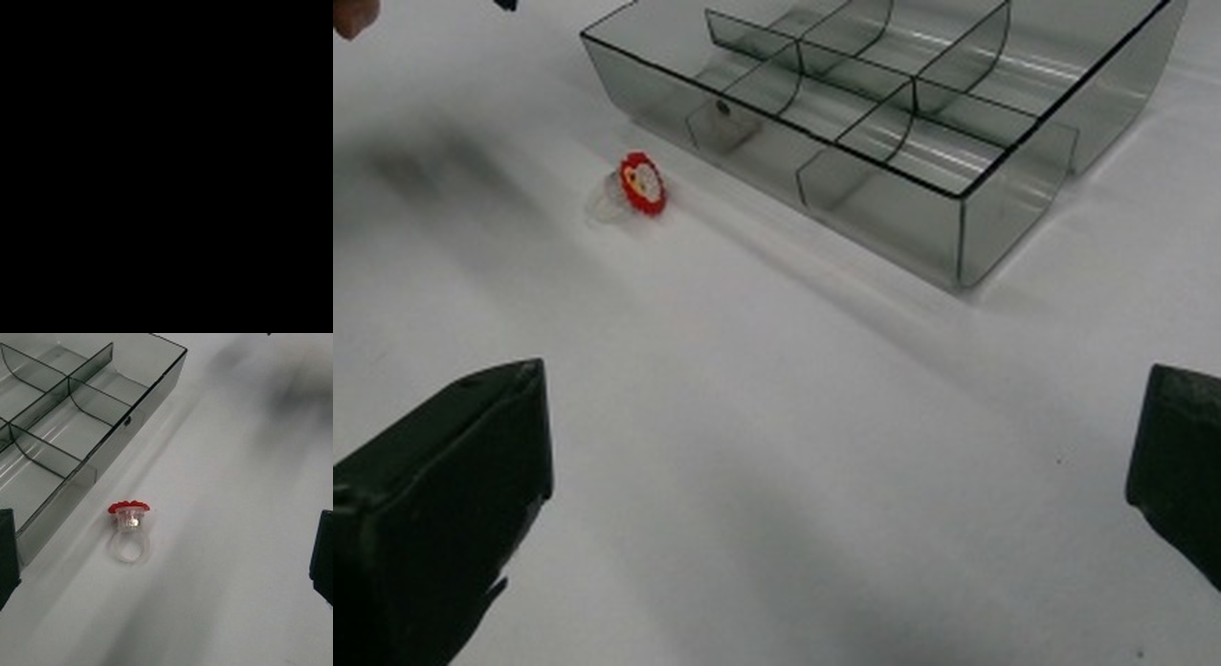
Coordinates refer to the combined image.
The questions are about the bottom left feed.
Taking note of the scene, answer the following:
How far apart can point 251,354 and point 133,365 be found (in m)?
0.147

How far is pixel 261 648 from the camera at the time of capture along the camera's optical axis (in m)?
0.160

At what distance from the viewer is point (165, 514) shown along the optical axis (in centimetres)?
19.1

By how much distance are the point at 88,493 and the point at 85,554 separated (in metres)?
0.041

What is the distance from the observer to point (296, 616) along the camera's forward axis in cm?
17.5

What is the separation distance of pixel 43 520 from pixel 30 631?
0.054 meters

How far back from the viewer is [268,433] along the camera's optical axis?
0.259 m

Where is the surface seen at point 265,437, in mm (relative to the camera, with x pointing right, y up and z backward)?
(80, 51, -255)

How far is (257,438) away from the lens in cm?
25.2

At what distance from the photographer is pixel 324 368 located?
13.43 inches

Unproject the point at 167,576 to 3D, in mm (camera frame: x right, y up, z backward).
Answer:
(0, -43, -169)

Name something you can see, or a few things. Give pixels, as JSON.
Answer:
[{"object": "clear grey compartment box", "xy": [15, 423]}]

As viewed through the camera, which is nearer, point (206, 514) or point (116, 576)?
point (116, 576)

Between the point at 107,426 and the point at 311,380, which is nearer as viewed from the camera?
the point at 107,426

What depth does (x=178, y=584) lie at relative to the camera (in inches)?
6.62

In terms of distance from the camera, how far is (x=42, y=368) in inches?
8.13

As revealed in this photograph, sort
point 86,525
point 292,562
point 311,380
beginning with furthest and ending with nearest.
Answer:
point 311,380 → point 292,562 → point 86,525

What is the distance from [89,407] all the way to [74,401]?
0.045 ft
